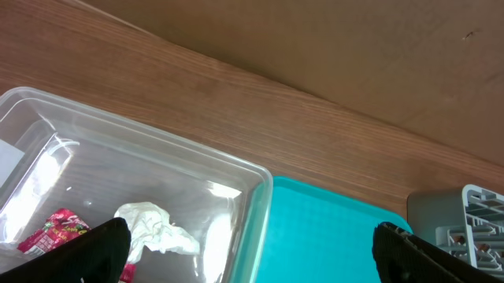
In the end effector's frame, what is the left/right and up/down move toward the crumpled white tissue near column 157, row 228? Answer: left: 11.8 cm, then down: 16.4 cm
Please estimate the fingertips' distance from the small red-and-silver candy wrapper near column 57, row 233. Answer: 31.7 cm
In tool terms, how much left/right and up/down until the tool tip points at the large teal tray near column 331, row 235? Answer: right: 13.0 cm, then down: 25.3 cm
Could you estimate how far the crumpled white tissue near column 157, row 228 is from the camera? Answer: 31.8 cm
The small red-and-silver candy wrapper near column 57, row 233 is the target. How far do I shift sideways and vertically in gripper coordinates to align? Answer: left: 23.1 cm, then down: 15.7 cm
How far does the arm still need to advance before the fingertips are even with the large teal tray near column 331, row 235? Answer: 24.1 cm
